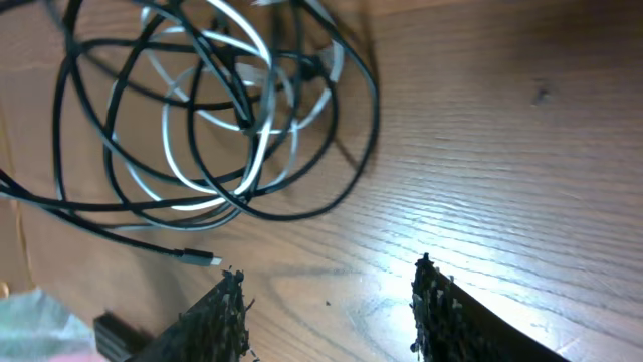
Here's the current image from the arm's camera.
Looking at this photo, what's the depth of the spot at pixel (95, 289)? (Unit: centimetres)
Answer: 53.2 cm
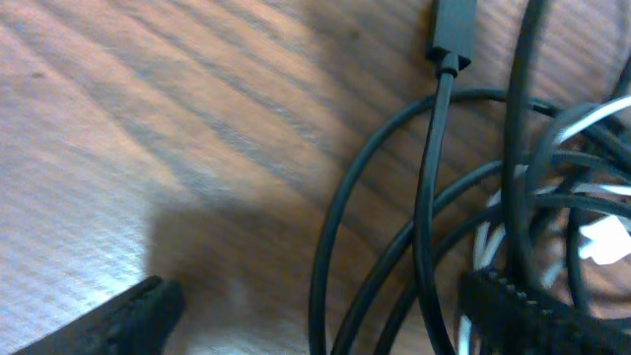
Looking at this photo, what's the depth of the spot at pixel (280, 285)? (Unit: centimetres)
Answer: 10.3 cm
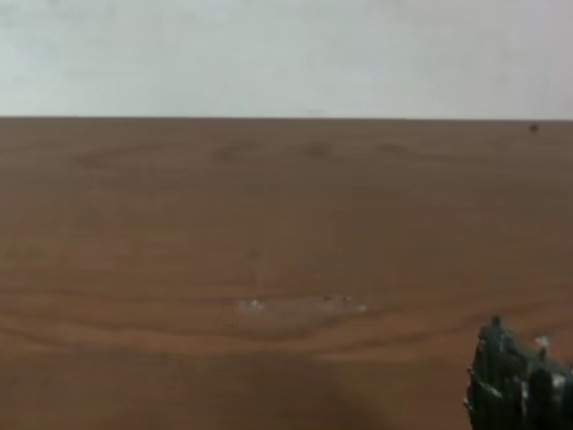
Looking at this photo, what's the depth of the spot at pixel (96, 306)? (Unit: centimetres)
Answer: 34.7 cm
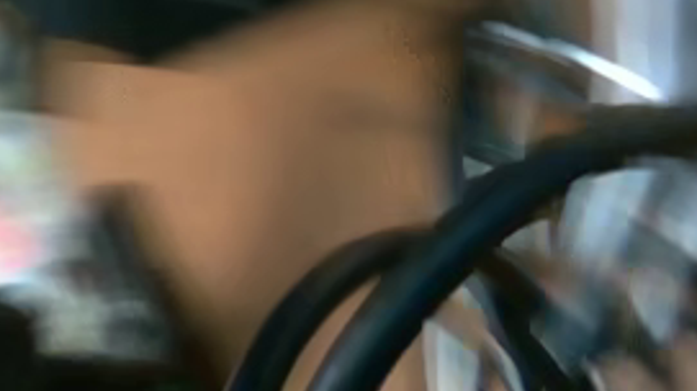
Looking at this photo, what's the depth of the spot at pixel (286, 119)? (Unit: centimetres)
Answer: 47.5 cm
